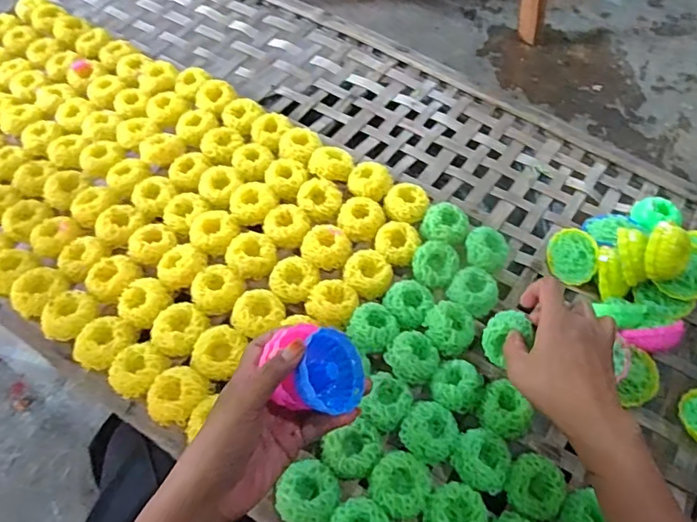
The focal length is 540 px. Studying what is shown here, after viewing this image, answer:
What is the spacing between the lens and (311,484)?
1.578 feet

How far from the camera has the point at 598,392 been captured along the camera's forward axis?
1.304ft

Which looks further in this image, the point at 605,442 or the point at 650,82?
the point at 650,82

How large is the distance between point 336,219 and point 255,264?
109 millimetres

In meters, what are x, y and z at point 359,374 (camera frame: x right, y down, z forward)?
(0.012, 0.086, 0.421)

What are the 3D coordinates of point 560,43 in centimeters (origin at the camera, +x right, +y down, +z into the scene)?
(46.2, -47.1, 108.9)

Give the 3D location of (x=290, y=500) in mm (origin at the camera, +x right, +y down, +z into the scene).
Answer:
(-43, 196, 464)

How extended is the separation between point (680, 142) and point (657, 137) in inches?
1.73

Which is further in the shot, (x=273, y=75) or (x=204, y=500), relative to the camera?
(x=273, y=75)

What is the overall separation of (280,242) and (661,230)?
0.400 m

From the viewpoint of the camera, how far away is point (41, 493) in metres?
0.770

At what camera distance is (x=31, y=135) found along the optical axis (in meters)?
0.740

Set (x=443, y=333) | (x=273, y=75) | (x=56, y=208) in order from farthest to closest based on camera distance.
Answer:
(x=273, y=75) → (x=56, y=208) → (x=443, y=333)

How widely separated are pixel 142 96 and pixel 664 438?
0.749 m

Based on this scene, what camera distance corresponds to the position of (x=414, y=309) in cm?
55.6

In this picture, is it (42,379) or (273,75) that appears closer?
(273,75)

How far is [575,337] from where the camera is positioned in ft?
1.362

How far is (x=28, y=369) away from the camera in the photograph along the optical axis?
862 millimetres

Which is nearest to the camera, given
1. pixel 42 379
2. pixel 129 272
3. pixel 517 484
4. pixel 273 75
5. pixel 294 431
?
pixel 294 431

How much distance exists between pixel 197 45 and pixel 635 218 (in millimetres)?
673

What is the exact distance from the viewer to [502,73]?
106.4cm

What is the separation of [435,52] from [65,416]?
0.909 meters

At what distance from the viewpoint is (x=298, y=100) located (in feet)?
2.447
